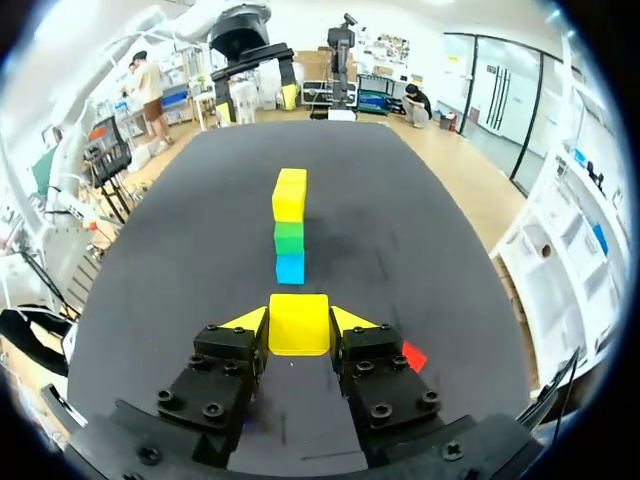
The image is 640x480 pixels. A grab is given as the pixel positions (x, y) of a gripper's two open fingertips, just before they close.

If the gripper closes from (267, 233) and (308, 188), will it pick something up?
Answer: Yes

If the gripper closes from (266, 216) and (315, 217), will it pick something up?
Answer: Yes

